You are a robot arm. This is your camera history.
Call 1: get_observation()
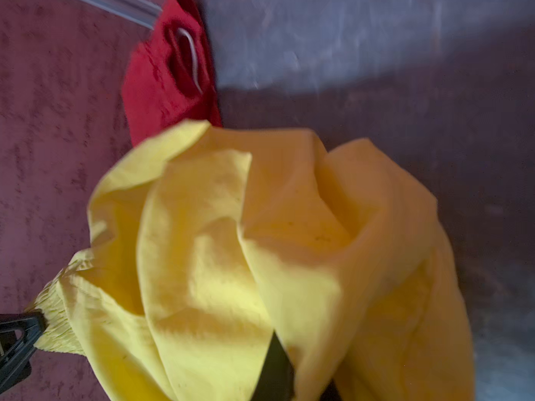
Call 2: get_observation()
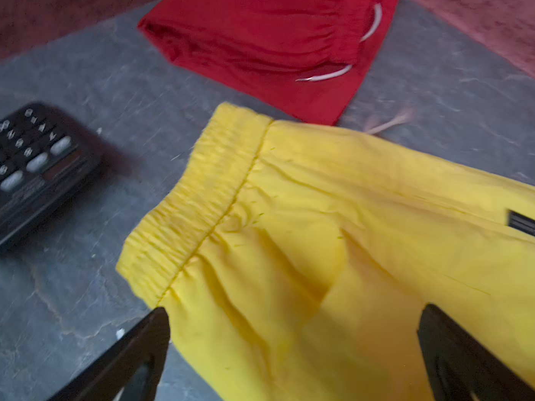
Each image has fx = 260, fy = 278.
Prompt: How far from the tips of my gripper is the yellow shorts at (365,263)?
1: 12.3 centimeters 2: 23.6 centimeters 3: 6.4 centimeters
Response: 1

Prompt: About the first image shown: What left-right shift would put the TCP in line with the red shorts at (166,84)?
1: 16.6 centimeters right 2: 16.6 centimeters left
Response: 2

